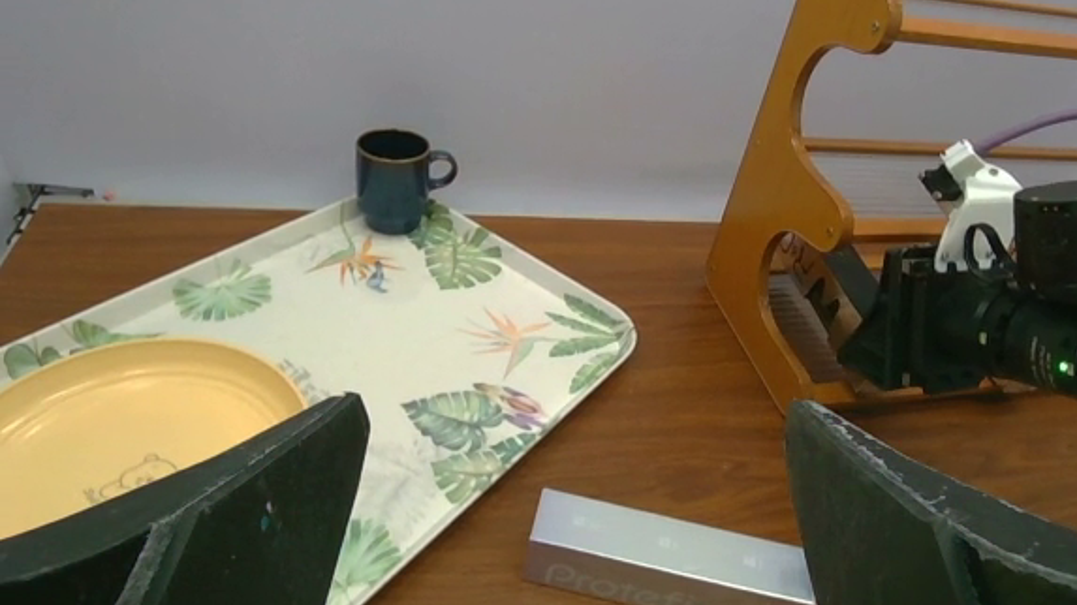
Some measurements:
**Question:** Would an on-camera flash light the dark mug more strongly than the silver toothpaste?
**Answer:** no

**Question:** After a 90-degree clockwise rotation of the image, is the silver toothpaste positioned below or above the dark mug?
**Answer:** below

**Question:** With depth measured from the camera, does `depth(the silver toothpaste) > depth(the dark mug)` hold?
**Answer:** no

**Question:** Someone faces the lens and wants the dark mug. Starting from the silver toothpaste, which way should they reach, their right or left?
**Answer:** right

